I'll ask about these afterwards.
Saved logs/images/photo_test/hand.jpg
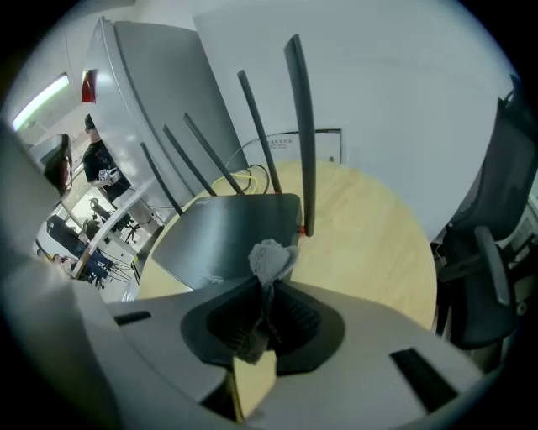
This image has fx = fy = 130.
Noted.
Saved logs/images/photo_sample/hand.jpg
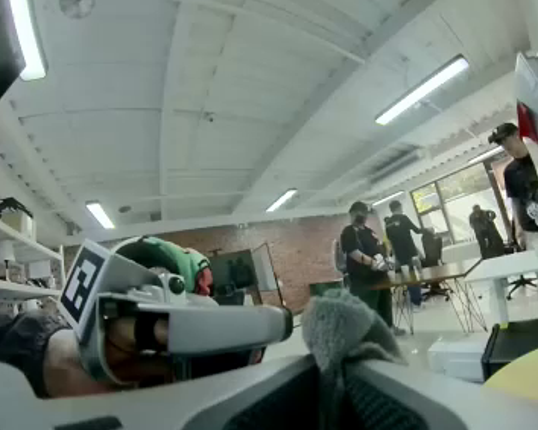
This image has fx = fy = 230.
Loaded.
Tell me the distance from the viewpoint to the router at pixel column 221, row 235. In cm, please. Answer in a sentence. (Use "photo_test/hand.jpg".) The photo places the router at pixel column 221, row 235 at a depth of 18.1 cm.
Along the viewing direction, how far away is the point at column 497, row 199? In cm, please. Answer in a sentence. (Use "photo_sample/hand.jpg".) The z-distance from the camera to the point at column 497, row 199 is 309.1 cm.
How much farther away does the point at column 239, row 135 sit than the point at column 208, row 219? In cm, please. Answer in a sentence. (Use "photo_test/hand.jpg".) Relative to the point at column 208, row 219, the point at column 239, row 135 is further back by 27.6 cm.
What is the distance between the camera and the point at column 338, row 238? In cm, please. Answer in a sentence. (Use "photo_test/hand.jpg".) The scene depth at the point at column 338, row 238 is 17.1 cm.
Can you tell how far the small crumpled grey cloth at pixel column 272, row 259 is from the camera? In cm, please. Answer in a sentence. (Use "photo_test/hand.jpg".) Looking through the camera, the small crumpled grey cloth at pixel column 272, row 259 is about 10.2 cm away.
